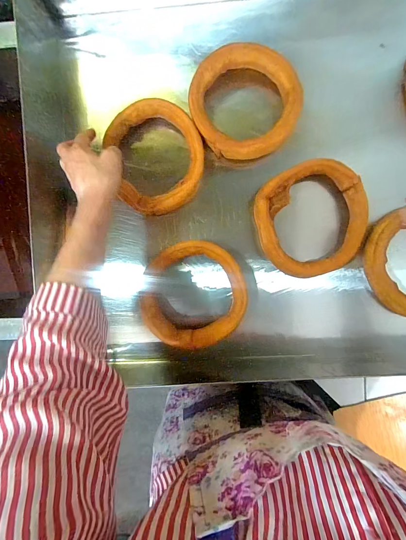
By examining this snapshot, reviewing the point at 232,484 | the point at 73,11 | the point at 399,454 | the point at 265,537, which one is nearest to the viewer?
the point at 265,537

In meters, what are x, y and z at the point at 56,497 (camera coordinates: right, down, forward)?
(-0.094, 0.147, 0.174)

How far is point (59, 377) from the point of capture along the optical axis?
24.3 cm

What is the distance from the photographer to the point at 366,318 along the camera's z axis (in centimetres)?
62.6

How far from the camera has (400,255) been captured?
1.486 feet

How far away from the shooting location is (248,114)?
47.5 cm

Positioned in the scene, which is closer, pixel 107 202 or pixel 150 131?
pixel 107 202

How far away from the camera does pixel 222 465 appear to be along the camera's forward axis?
0.242 meters

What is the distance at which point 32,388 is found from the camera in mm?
229

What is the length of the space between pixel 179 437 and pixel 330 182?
0.466 m

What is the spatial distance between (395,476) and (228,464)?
0.439 feet

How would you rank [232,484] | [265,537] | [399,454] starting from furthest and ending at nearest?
1. [399,454]
2. [232,484]
3. [265,537]

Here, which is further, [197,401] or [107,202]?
[197,401]

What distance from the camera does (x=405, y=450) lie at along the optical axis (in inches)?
20.95

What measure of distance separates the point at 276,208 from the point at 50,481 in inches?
16.20

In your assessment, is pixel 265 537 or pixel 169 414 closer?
pixel 265 537

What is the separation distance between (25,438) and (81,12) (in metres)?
0.648

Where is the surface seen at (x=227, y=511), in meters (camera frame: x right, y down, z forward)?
(0.018, 0.175, 0.196)

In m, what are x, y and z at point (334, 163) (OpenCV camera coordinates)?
(0.204, -0.166, 0.422)

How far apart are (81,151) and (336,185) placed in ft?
1.257

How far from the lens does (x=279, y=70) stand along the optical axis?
1.378 feet

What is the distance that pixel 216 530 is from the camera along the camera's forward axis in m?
0.181

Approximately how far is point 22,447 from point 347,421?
57.6cm
